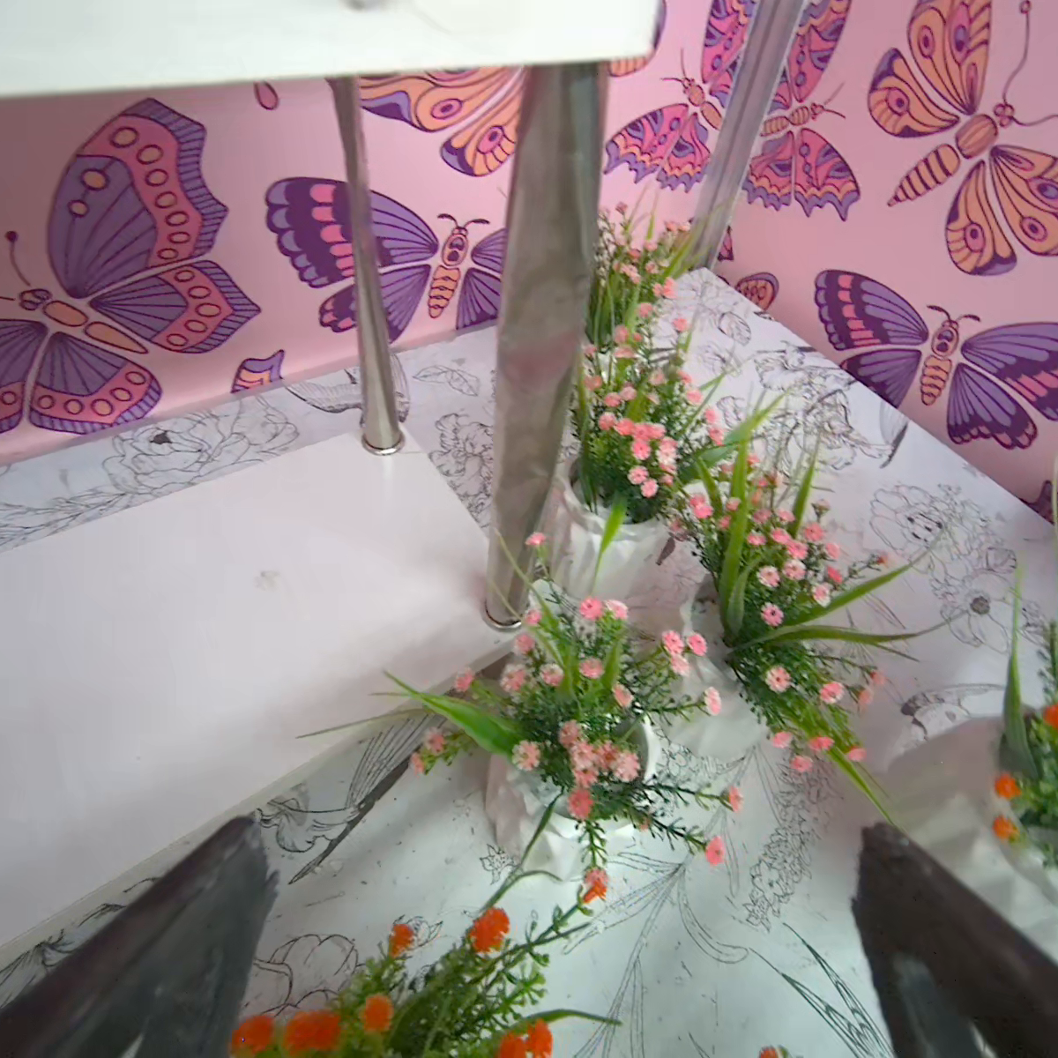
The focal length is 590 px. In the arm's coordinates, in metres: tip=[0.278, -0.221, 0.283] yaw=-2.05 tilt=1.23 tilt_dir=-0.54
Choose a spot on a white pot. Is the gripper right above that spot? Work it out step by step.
White pot: pixel (517, 828)
Going straight down, the gripper lands at: (506, 975)
Offset right in the picture ≈ 0.011 m
Offset up in the picture ≈ 0.071 m
Picture right, in the arm's axes = (cos(yaw), sin(yaw)) = (cos(-2.05), sin(-2.05)) = (-0.461, -0.887)
Picture up, in the arm's axes = (-sin(yaw), cos(yaw)) = (0.887, -0.461)
Move = offset right * picture right + offset up * picture up = 0.011 * (-0.461, -0.887) + 0.071 * (0.887, -0.461) = (0.058, -0.042) m
New position = tip + move = (0.278, -0.221) + (0.058, -0.042) = (0.336, -0.263) m
Length of the move = sqrt(0.058^2 + (-0.042)^2) = 0.072 m
Lined up (within 0.02 m)? 0.072 >= 0.02, so no
